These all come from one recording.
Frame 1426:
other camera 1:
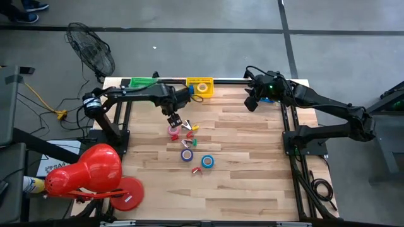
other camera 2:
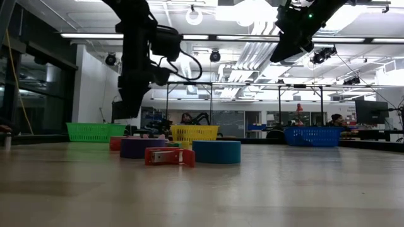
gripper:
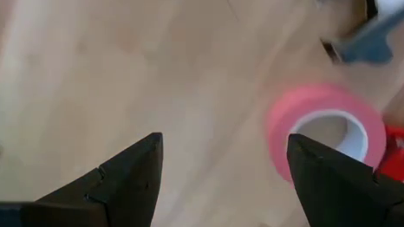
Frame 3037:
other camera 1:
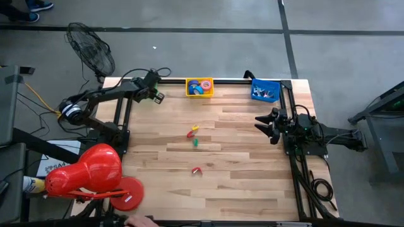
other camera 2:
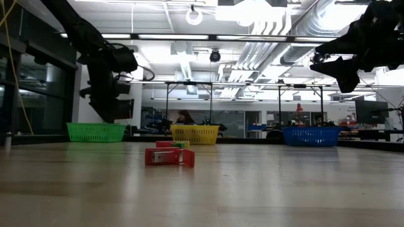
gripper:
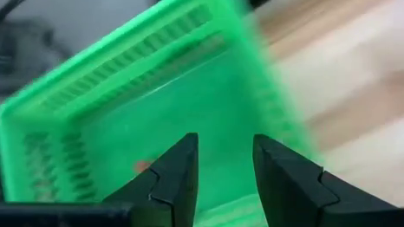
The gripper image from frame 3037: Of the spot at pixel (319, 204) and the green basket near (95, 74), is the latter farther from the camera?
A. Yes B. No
A

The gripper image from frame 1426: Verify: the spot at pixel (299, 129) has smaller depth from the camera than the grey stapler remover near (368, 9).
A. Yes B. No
B

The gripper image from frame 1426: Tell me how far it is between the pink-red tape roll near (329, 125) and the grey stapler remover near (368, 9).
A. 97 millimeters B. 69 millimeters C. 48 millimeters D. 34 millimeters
B

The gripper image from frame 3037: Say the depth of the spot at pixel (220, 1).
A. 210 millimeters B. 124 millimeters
B

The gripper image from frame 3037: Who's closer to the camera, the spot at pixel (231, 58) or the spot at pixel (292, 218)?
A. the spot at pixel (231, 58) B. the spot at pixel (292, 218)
B

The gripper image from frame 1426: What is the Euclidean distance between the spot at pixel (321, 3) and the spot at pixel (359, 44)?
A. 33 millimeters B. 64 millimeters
A

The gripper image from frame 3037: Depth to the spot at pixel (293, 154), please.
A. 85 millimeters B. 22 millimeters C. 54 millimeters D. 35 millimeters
A

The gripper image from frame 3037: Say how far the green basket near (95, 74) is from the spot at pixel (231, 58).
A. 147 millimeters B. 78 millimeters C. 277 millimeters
B

